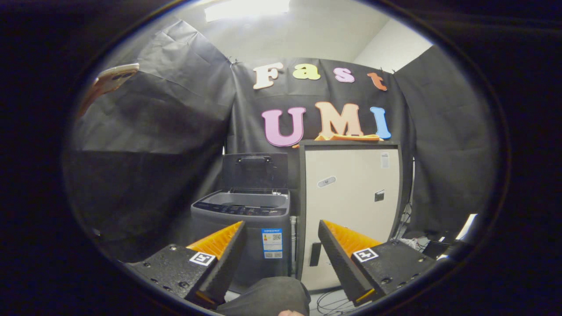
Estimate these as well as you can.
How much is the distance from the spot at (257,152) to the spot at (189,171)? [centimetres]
47.2 centimetres

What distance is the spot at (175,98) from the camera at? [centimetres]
42.3 centimetres

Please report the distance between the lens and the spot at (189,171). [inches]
23.8 inches

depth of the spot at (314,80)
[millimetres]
921 millimetres

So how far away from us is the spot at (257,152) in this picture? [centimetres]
95.0 centimetres

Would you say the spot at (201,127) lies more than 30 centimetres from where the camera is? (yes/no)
Yes

